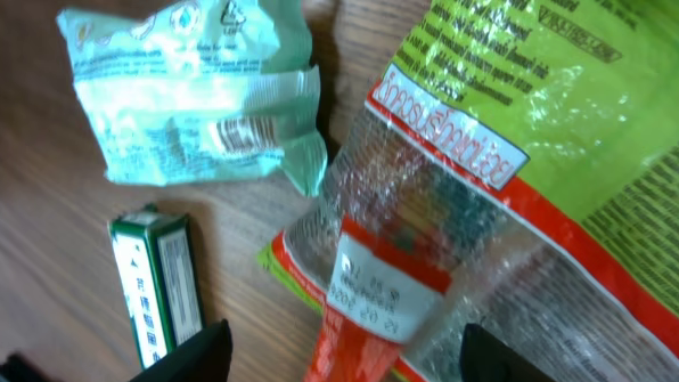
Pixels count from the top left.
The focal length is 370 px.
What is the remaining forward travel for the fingers to reach the teal packet at (197,84)? (in mm)
=> The along-axis distance from the fingertips to the teal packet at (197,84) works out to 64 millimeters.
Say whether I should move up or down, in my camera's view, to point at the teal packet at (197,84).
=> In image space, the end effector points at the teal packet at (197,84) after moving up.
need to line the fingers up with the red packet at (387,289), which way, left or right?
=> Measured against the claw, the red packet at (387,289) lies right.
